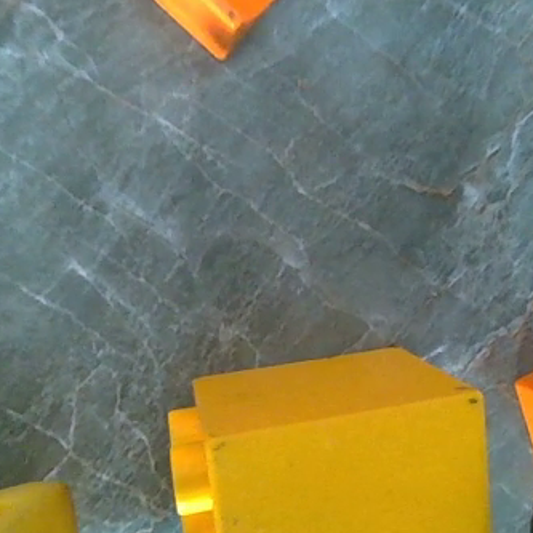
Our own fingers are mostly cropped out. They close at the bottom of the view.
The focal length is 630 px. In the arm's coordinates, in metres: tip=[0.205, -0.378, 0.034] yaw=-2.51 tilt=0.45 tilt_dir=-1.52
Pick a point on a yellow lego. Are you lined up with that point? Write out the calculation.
Yellow lego: at (330, 495)
Where the gripper would land: (297, 513)
Error right in the image ≈ 0.001 m
Error up in the image ≈ 0.007 m
Image right, in the arm's axes = (cos(yaw), sin(yaw)) = (cos(-2.51), sin(-2.51)) = (-0.807, -0.590)
Image up, in the arm's axes = (-sin(yaw), cos(yaw)) = (0.590, -0.807)
Move = error right * image right + error up * image up = 0.001 * (-0.807, -0.590) + 0.007 * (0.590, -0.807) = (0.003, -0.006) m
Goal = tip + move = (0.205, -0.378) + (0.003, -0.006) = (0.208, -0.384) m
Length of the move = sqrt(0.003^2 + (-0.006)^2) = 0.007 m
Lined up (within 0.02 m)? 0.007 < 0.02, so yes
